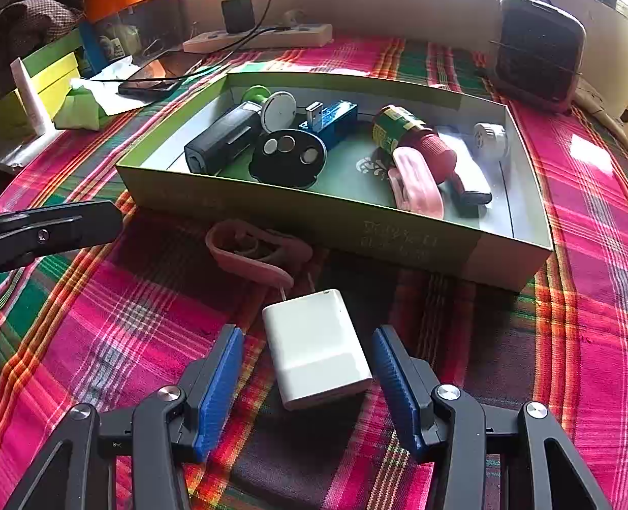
pixel 263,81 z distance from camera: 24 centimetres
far object pixel 332,359 vs pixel 68,181: Pixel 68,181
pixel 88,81 observed depth: 26 centimetres
lens-to-pixel 456,369 distance: 12 centimetres
pixel 460,380 distance from viewpoint: 11 centimetres
pixel 488,384 z-depth: 11 centimetres
distance from pixel 460,380 to pixel 88,81: 45 centimetres
distance between pixel 456,369 and pixel 68,181: 34 centimetres
